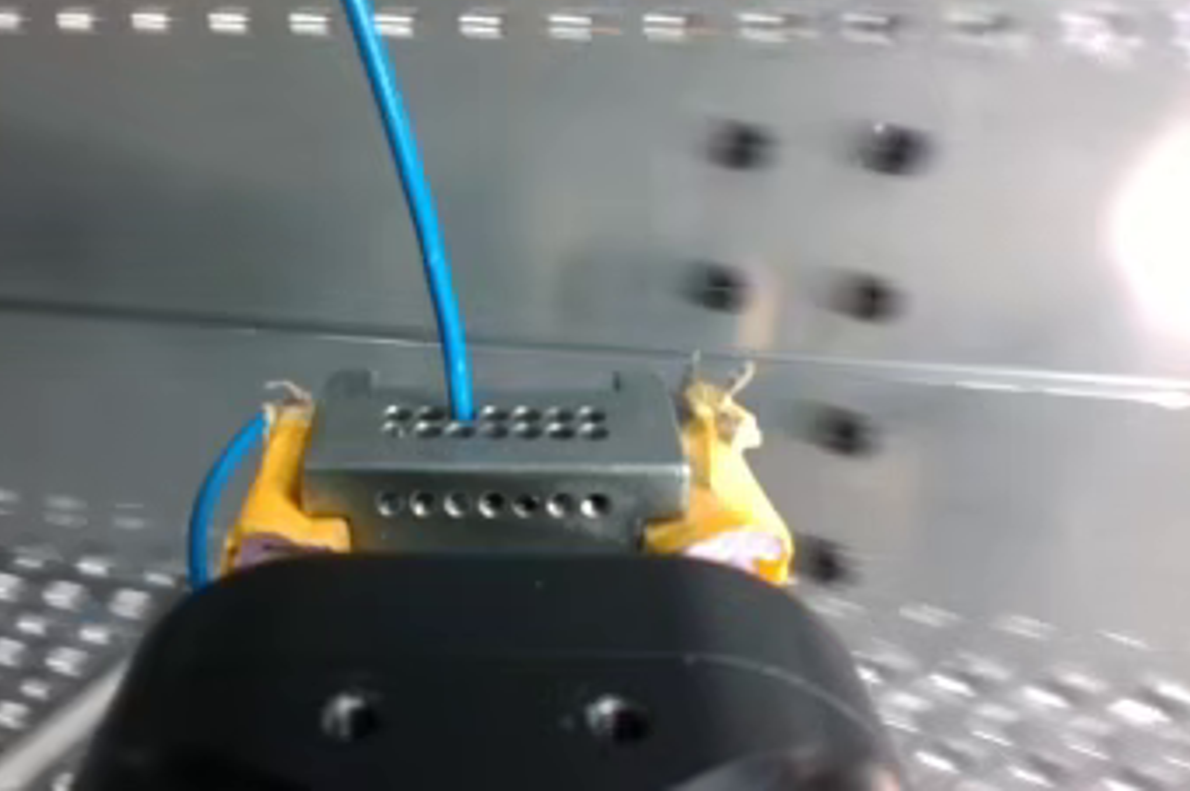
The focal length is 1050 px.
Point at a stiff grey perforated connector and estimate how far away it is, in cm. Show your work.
Location: (547, 474)
Endpoints: (306, 460), (684, 460)
Size in pixels = 684 - 306 = 378 px
True size ≈ 4.3 cm
Distance = focal length * true size / size in pixels = 1050 * 4.3 / 378 = 11.9 cm
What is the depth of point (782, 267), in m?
0.242
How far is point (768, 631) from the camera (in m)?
0.084
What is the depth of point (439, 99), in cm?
25.3
